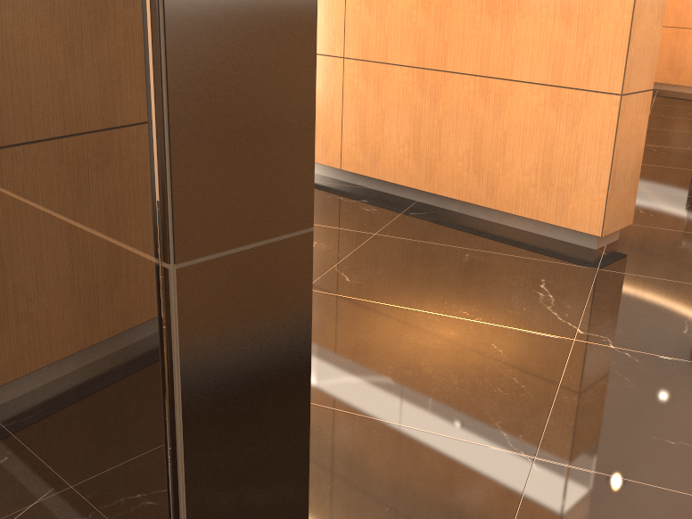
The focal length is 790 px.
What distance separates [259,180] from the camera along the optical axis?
1.73 metres

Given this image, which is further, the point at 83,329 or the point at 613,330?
the point at 613,330

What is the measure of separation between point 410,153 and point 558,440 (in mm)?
3061

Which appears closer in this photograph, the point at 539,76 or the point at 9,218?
the point at 9,218

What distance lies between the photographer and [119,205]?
1.51 metres

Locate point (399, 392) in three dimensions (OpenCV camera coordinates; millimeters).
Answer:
(204, 511, 3039)

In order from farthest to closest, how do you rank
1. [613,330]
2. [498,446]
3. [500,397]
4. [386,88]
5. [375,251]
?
[386,88], [375,251], [613,330], [500,397], [498,446]

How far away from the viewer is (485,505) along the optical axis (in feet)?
7.91

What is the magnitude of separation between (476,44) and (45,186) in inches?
156

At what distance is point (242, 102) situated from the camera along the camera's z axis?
1640mm

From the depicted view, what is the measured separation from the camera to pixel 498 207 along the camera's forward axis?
506 cm

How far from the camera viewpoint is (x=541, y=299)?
3961 mm

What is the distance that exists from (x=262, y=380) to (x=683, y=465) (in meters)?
1.56

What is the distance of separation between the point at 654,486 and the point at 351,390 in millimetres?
1123

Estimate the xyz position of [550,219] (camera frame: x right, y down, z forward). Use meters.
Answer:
(1.26, -0.24, 4.82)

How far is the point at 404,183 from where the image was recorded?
5.58 meters

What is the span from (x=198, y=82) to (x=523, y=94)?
3538 mm

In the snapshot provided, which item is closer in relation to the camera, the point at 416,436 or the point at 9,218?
the point at 9,218

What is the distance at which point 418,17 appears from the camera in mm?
5161

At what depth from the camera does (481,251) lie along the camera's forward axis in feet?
15.2

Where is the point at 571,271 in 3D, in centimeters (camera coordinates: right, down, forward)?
(125, 7, 435)

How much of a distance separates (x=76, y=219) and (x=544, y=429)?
1954mm

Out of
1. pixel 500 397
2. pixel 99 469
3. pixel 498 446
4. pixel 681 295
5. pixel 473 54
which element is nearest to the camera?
pixel 99 469
